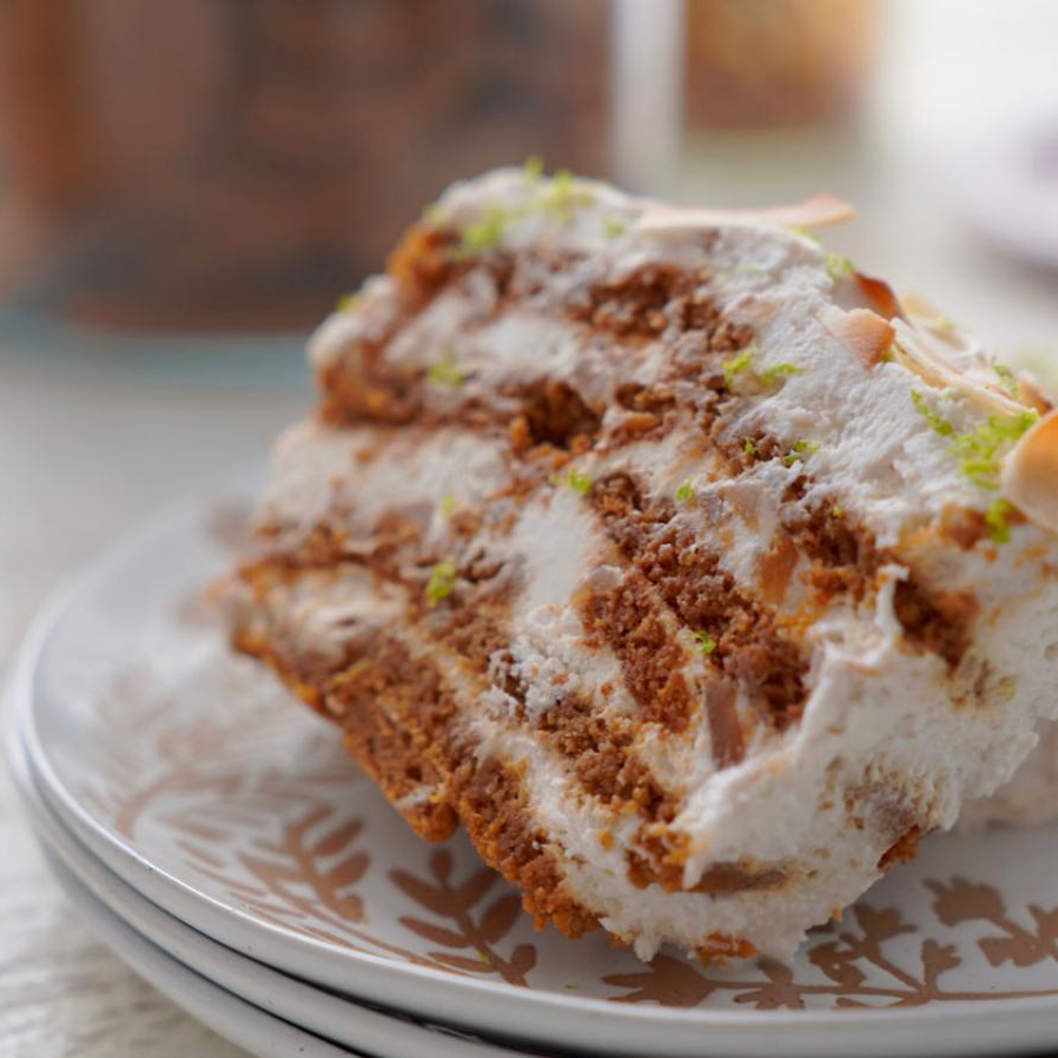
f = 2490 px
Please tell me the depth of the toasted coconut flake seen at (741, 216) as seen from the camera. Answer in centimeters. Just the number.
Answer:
27.7
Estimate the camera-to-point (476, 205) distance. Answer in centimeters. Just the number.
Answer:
30.5
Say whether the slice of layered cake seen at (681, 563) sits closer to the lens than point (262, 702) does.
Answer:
yes
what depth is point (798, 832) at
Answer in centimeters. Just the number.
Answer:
23.7
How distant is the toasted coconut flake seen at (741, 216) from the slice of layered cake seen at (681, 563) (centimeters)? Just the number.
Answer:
4.5
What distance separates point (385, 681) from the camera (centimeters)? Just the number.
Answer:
27.4
